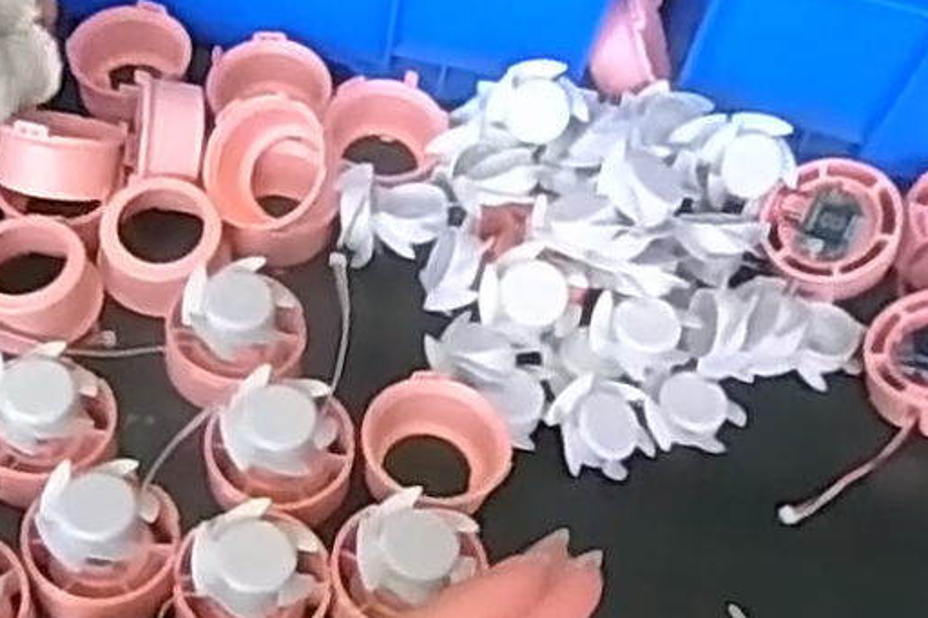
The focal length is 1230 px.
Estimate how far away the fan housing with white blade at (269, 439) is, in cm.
45.2
